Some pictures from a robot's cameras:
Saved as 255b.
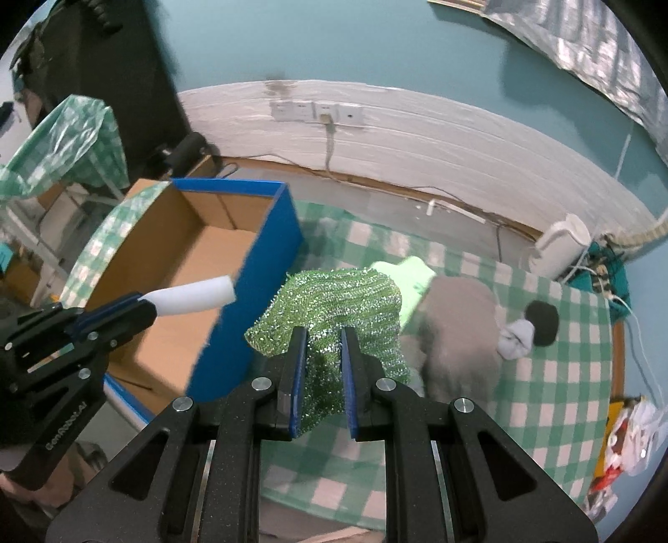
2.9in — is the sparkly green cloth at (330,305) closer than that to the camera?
No.
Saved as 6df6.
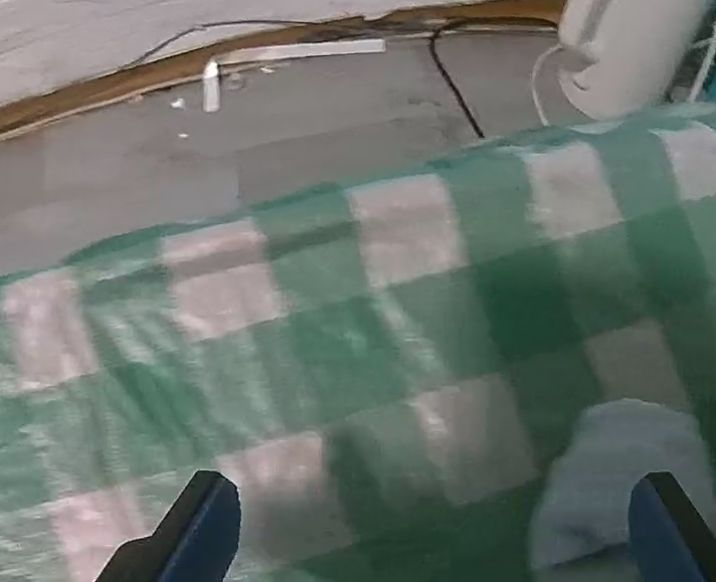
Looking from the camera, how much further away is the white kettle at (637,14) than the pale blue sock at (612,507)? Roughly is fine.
17in.
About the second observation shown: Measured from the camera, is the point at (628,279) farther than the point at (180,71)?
No.
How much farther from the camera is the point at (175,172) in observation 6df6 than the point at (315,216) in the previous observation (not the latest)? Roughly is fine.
11in.
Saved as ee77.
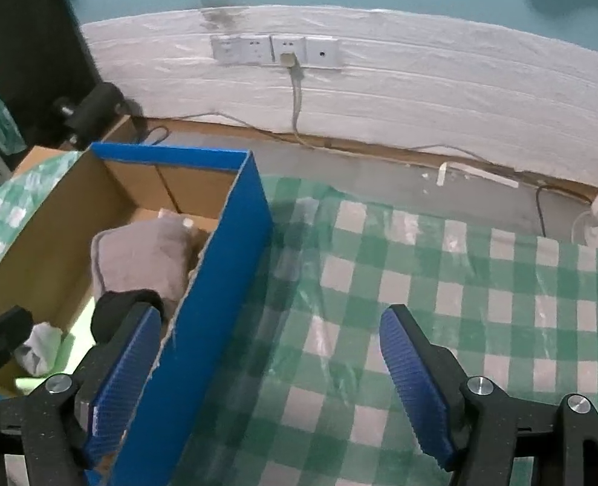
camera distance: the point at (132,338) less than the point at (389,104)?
Yes.
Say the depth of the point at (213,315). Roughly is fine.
12in.
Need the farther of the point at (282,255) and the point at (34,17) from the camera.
The point at (34,17).
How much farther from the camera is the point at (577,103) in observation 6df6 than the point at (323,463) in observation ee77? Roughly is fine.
17in.
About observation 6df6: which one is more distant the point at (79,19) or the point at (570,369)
The point at (79,19).
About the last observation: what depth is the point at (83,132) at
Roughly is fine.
37in.
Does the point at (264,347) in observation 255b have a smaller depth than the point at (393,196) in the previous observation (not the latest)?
Yes.
